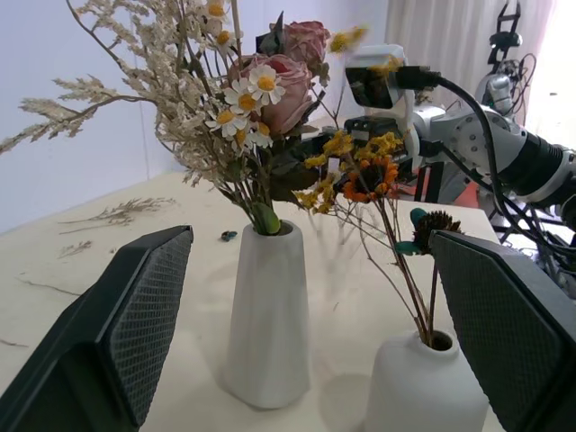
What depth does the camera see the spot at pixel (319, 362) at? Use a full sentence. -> The camera is separated from the spot at pixel (319, 362) by 332 mm.
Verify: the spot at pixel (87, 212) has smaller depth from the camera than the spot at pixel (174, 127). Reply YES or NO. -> NO
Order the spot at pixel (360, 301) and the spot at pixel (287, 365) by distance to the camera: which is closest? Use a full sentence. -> Comparing how far the spot at pixel (360, 301) and the spot at pixel (287, 365) are from the camera, the nearer is the spot at pixel (287, 365).
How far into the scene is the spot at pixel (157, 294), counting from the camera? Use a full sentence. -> The spot at pixel (157, 294) lies at roughly 76 mm from the camera.
